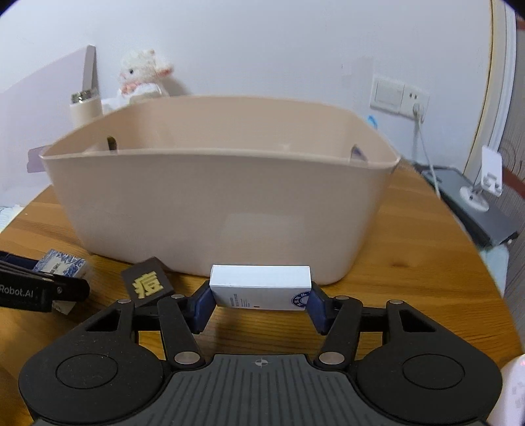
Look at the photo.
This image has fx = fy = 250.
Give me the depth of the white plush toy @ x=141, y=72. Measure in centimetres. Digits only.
41.8

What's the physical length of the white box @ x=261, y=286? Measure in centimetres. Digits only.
5.0

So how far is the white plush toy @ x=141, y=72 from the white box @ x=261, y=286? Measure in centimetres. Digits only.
56.0

